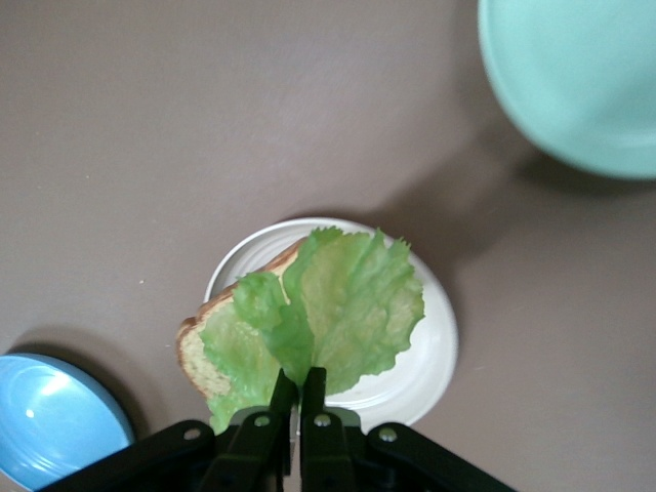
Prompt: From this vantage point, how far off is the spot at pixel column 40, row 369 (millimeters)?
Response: 401

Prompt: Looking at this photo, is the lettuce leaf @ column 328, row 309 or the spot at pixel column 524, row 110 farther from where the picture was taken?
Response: spot at pixel column 524, row 110

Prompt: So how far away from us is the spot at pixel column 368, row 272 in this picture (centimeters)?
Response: 17.0

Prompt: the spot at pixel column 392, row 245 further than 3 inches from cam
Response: yes

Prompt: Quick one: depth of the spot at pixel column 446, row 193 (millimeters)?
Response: 278

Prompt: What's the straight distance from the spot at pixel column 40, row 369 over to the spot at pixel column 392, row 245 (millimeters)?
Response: 415

